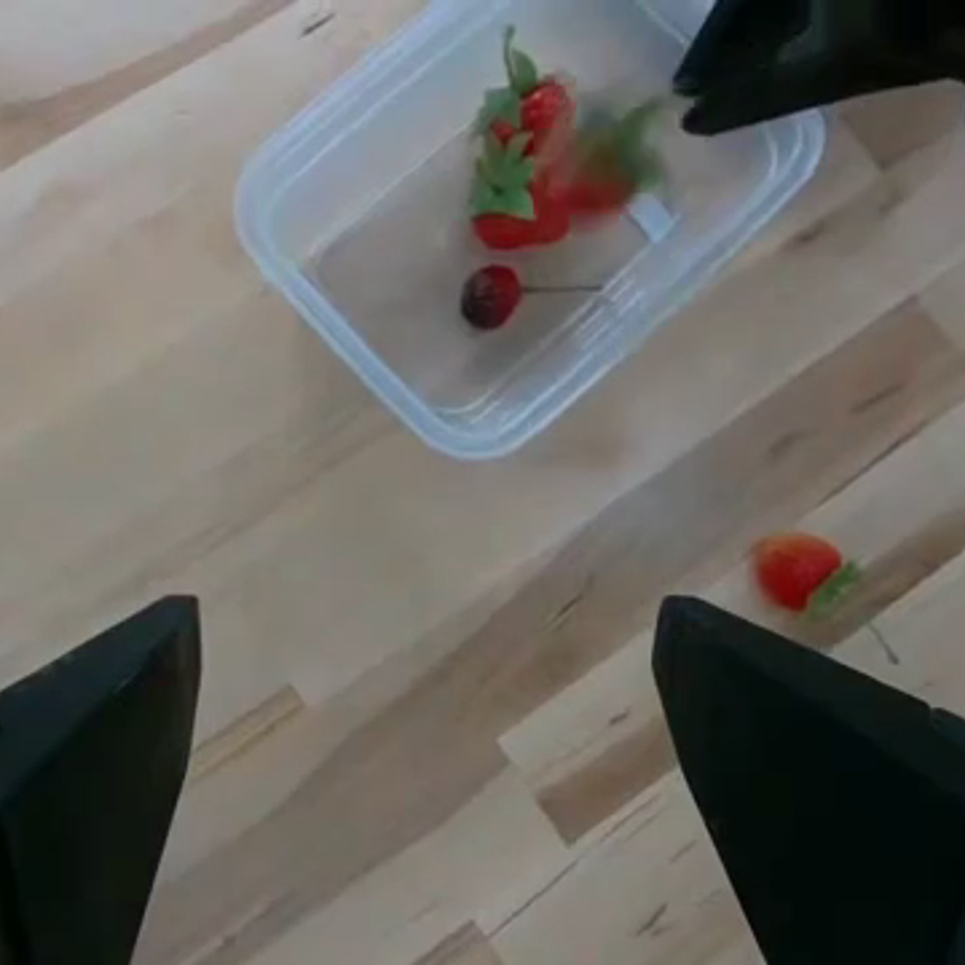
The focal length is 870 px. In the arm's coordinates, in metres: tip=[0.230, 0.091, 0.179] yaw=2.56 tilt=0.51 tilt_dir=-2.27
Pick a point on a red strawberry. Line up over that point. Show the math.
Red strawberry: pixel (805, 577)
Where the gripper would land: (363, 631)
Offset right in the image: about 0.153 m
Offset up in the image: about 0.017 m
Image right, in the arm's axes = (cos(yaw), sin(yaw)) = (cos(2.56), sin(2.56)) = (-0.836, 0.549)
Image up, in the arm's axes = (-sin(yaw), cos(yaw)) = (-0.549, -0.836)
Move = offset right * image right + offset up * image up = 0.153 * (-0.836, 0.549) + 0.017 * (-0.549, -0.836) = (-0.137, 0.070) m
Goal = tip + move = (0.230, 0.091) + (-0.137, 0.070) = (0.093, 0.161) m
Distance to move = sqrt((-0.137)^2 + 0.070^2) = 0.154 m
Lined up to begin with (within 0.02 m)? 0.154 >= 0.02, so no
